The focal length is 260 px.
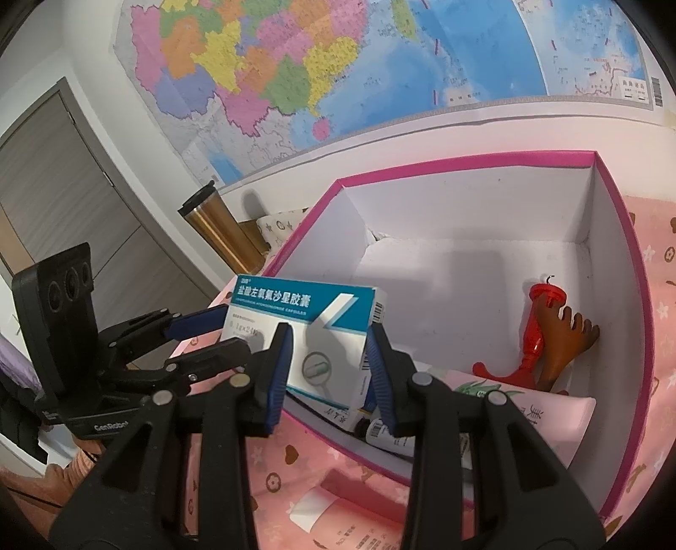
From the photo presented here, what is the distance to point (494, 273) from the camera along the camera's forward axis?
22.2 centimetres

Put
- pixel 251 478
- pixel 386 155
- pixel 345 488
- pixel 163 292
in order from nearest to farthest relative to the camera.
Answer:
pixel 345 488
pixel 251 478
pixel 386 155
pixel 163 292

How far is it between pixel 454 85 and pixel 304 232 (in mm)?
218

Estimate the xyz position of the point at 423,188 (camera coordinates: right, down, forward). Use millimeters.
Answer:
(97, -81, 250)

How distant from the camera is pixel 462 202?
0.233m

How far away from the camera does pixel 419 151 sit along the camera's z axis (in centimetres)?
25.9

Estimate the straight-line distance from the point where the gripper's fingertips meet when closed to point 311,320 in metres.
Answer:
0.016

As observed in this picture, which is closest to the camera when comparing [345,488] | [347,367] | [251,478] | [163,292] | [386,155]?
[347,367]

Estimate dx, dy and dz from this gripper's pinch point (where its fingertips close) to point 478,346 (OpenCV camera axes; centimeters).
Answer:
(12.6, 3.0, 6.0)

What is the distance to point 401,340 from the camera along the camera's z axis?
0.239m

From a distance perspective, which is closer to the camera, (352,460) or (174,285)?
(352,460)

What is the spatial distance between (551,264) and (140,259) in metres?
1.483

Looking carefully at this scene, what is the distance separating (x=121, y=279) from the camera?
1.008 meters

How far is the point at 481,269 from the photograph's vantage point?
234 millimetres

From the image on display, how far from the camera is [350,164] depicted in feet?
1.091

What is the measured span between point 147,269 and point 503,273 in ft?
4.685

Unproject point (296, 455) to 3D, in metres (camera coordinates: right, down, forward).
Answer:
(-0.031, 0.178, 0.200)

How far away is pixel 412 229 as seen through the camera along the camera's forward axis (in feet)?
0.998

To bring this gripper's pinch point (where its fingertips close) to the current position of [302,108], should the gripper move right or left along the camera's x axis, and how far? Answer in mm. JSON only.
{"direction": "left", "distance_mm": 36}

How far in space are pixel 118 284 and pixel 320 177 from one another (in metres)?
1.235

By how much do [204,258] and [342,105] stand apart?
1204 millimetres

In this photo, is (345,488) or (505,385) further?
(345,488)

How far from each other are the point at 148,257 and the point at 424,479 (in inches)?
56.61

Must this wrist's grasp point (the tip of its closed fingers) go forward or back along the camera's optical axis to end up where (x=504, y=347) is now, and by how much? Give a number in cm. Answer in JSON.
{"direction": "forward", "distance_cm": 4.4}

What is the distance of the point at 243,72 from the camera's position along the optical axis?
282 mm

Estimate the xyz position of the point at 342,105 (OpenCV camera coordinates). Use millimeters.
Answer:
(15, -190, 263)
